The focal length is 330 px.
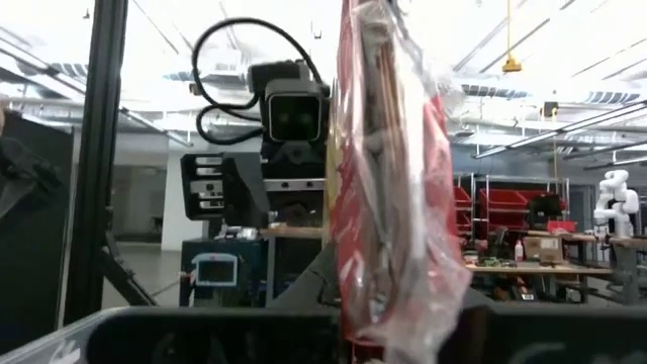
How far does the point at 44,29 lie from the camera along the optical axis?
314.2 centimetres

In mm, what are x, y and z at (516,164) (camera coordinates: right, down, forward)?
(2717, -270, 4610)

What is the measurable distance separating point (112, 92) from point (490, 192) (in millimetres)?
4454

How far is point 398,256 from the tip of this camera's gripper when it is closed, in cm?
4.3

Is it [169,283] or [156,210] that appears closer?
[169,283]

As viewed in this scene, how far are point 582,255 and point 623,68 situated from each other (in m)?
2.161

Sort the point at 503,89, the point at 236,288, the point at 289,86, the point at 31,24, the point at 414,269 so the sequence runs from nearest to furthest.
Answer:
the point at 414,269, the point at 289,86, the point at 236,288, the point at 31,24, the point at 503,89

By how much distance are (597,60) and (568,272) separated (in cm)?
241.1

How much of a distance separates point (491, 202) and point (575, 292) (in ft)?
4.157

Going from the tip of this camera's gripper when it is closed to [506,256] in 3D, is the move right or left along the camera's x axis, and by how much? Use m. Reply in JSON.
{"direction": "right", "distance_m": 1.710}

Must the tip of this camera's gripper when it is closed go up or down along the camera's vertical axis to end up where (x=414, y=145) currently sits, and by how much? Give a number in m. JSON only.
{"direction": "up", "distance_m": 0.027}

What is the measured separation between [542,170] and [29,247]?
5741 mm

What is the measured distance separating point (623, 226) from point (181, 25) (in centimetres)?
435.8

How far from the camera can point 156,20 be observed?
313.1 centimetres

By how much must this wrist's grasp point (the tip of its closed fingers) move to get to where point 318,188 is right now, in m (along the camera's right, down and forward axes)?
(-0.016, -0.014, 0.170)

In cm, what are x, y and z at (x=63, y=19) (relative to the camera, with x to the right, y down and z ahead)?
(-247.6, -154.6, 305.1)

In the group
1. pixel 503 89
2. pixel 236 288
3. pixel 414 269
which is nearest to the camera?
pixel 414 269

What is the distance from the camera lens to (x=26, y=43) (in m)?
3.275

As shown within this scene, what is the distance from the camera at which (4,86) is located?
11.821 feet

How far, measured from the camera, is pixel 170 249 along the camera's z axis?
168.37 inches

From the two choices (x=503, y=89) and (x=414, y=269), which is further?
(x=503, y=89)

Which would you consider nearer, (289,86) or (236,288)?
(289,86)

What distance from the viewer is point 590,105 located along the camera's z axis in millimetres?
4185

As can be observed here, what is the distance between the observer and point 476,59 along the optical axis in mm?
3659

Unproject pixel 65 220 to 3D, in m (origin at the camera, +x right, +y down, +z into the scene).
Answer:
(-2.204, 0.319, 2.735)

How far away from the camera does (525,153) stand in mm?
4612

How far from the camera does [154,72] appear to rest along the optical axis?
12.135ft
